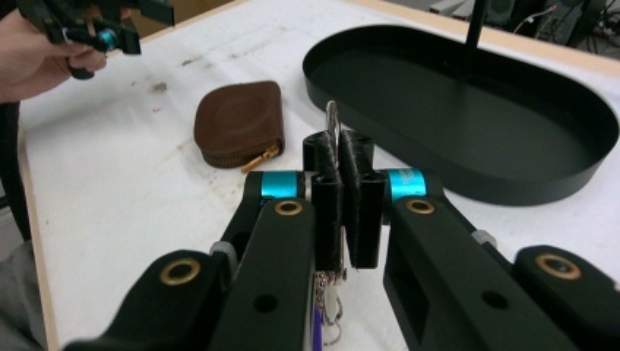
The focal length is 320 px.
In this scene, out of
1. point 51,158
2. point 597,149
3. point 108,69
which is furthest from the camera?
point 108,69

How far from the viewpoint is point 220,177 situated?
0.292 metres

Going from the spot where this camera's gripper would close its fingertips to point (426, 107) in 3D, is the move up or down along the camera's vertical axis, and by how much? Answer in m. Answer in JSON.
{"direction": "up", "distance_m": 0.077}

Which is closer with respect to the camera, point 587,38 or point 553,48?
point 553,48

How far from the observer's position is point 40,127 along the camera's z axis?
1.306 ft

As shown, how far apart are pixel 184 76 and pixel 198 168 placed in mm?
195

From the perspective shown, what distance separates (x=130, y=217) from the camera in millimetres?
276

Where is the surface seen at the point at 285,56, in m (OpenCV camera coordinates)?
(-0.032, -0.164, 0.434)

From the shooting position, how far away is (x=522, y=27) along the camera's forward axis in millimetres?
1363

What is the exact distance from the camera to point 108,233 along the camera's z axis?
0.875 ft

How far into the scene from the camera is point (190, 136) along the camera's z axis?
1.120 feet

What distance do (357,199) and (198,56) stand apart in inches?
18.35

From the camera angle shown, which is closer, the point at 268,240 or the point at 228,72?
the point at 268,240

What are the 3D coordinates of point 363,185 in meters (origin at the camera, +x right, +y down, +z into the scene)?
(0.014, 0.002, 0.085)

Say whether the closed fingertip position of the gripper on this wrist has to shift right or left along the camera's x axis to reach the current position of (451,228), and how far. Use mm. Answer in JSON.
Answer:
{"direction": "right", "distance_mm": 21}

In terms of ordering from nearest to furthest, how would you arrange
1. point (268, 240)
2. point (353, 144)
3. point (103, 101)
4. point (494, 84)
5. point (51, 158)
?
point (268, 240) < point (353, 144) < point (494, 84) < point (51, 158) < point (103, 101)

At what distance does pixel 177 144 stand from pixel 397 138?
0.735 ft

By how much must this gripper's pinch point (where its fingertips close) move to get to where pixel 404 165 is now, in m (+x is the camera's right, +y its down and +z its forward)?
(0.072, -0.017, 0.157)

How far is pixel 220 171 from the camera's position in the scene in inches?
11.68

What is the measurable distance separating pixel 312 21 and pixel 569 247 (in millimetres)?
451

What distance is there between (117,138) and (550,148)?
1.405 ft

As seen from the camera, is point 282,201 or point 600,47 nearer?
point 282,201

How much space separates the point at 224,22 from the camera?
0.550 meters

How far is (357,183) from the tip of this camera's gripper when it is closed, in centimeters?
2.7

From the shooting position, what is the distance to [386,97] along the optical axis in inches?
13.18

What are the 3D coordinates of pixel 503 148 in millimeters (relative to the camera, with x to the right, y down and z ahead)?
(163, -23, 264)

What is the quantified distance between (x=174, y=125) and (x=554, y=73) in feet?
1.244
